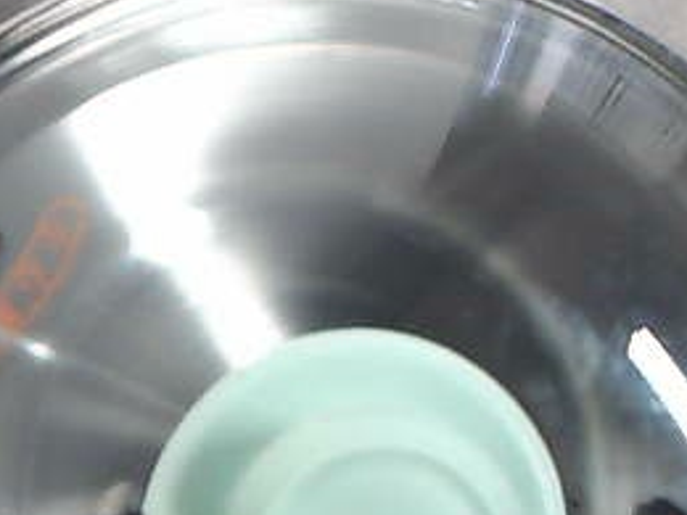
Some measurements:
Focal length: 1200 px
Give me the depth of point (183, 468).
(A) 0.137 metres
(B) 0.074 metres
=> A
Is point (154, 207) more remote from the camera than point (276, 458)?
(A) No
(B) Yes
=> B
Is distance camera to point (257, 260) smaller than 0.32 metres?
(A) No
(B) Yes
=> B
